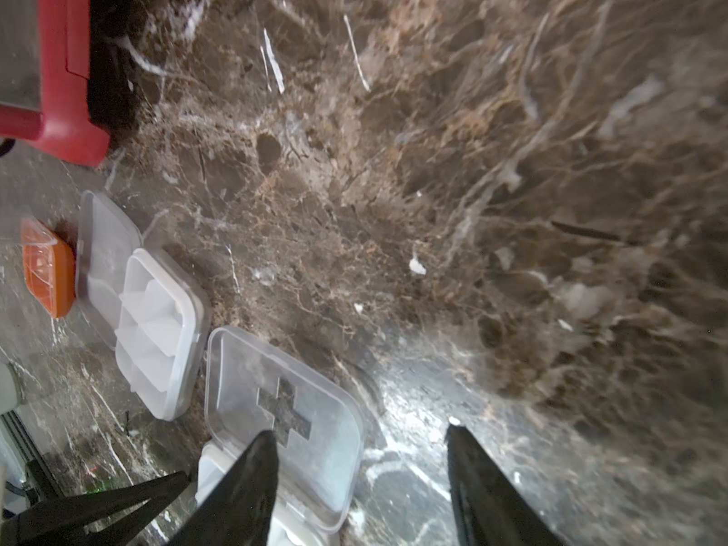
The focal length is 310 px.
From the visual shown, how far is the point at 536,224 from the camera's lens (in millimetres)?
94

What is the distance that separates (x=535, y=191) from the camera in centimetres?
9.3

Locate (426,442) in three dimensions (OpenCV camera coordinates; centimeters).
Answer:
(2.5, 6.4, 12.4)

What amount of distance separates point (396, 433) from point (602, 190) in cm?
11.0

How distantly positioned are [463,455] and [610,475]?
5.3 cm

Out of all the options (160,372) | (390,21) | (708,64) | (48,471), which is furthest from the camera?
(48,471)

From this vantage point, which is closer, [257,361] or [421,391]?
[421,391]

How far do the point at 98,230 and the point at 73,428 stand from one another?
9.94 inches

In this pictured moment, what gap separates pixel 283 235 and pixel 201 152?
0.226 ft

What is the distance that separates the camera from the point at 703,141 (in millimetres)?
75

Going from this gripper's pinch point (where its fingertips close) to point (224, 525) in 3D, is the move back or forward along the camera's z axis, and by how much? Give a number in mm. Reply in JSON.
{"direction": "back", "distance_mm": 34}

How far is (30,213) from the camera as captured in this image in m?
0.301

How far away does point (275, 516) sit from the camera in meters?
0.168

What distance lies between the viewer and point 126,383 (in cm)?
25.3

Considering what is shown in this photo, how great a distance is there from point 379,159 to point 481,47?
4.4cm

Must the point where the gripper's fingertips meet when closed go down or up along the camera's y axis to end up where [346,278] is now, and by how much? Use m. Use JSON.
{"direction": "up", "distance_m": 0.048}

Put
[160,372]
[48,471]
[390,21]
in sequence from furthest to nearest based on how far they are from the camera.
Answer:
[48,471] > [160,372] > [390,21]

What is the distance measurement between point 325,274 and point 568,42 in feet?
0.353

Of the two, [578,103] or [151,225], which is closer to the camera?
[578,103]

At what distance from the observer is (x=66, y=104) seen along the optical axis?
162 mm

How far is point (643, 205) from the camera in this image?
0.082m

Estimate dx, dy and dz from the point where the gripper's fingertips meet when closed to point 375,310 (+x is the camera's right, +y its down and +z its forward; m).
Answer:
(0.005, -0.036, 0.031)

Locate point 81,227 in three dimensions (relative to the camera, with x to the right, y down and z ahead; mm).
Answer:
(-216, -32, 231)

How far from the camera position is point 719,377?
80 mm

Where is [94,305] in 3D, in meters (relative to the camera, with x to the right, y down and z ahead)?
(-0.225, 0.026, 0.254)

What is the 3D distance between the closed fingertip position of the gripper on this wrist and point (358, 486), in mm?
67

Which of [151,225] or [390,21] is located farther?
[151,225]
